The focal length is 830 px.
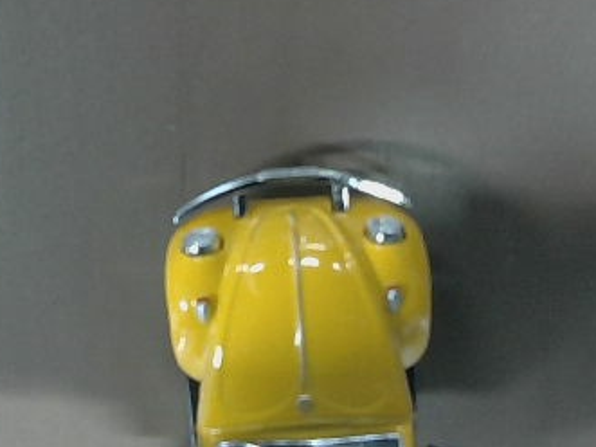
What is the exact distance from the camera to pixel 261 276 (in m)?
0.141

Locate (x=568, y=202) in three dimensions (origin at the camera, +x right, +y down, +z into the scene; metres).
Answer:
(0.055, -0.004, 0.174)

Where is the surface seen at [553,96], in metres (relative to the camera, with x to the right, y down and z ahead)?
(0.050, -0.025, 0.168)

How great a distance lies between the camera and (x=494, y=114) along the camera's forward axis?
0.553 ft

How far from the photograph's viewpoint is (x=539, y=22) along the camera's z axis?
16.4 cm

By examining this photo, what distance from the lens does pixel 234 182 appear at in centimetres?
16.7

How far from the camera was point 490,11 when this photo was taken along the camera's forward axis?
0.163m

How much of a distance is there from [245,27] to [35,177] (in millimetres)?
53

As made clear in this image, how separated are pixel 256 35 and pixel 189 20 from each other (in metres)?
0.013

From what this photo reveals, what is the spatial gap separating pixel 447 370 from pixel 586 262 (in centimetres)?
3.6

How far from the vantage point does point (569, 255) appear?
6.97 inches

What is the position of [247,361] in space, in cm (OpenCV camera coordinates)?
(-0.8, 2.2, 13.6)

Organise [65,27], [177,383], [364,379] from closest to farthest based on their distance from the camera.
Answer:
1. [364,379]
2. [65,27]
3. [177,383]

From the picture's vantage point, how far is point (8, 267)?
0.172 m

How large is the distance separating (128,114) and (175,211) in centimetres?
2.2

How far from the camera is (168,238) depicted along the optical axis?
0.565ft

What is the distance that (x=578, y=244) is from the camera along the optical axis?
0.578 feet

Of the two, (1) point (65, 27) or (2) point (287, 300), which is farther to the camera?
(1) point (65, 27)

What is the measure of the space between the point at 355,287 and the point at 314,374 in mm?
16

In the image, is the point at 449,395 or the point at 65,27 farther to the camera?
the point at 449,395

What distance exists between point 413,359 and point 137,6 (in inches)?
3.31

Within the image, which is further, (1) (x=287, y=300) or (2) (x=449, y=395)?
(2) (x=449, y=395)

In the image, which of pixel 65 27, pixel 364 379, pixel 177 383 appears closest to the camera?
pixel 364 379
